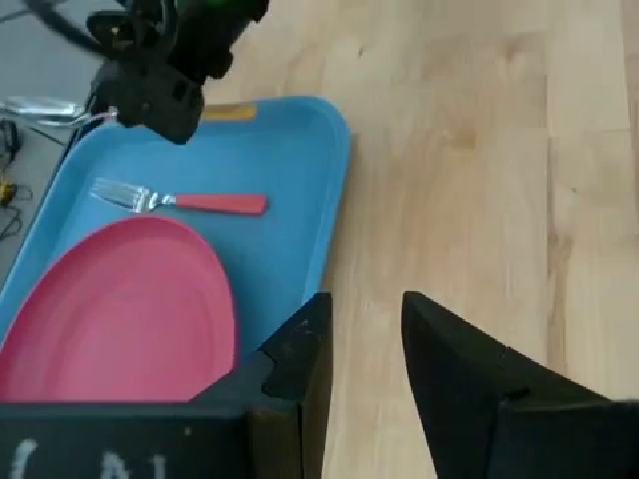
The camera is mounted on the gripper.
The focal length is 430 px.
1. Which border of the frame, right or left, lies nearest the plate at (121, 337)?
Left
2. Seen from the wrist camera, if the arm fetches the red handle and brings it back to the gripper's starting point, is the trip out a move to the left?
Yes
